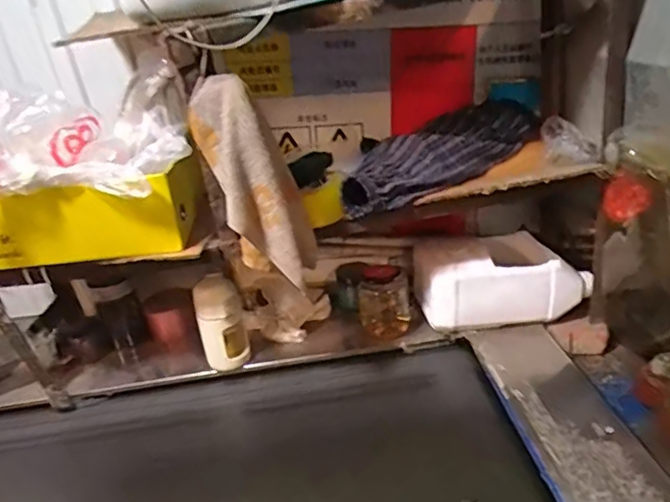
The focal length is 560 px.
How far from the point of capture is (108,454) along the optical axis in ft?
2.85

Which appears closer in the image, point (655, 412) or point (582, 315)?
point (655, 412)

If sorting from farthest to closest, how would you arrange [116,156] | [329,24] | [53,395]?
1. [53,395]
2. [116,156]
3. [329,24]

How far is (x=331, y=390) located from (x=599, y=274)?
48.9 cm

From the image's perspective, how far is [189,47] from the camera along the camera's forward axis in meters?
0.76

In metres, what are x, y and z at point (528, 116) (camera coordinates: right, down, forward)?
(0.330, -0.229, 0.960)

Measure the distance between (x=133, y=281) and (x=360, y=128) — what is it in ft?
1.69

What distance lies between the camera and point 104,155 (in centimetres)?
79.9

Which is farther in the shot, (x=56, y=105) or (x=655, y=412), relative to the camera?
(x=655, y=412)

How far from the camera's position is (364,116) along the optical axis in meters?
1.07

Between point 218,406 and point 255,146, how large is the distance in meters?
0.46

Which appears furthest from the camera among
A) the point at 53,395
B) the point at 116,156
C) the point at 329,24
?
the point at 53,395

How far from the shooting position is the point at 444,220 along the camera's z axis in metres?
1.11

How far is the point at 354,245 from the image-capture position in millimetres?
1119

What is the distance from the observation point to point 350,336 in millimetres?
1065

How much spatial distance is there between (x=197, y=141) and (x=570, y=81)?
63.8 cm

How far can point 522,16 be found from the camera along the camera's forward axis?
1016mm

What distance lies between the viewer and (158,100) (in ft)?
2.86

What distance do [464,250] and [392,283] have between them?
0.17 m

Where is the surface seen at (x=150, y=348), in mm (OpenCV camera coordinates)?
(-361, 191, 1103)

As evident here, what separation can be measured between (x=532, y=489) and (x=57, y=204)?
0.69 m

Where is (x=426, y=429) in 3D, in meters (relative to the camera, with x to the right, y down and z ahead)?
(0.130, 0.254, 0.801)

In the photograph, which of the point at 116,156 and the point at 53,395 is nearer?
the point at 116,156
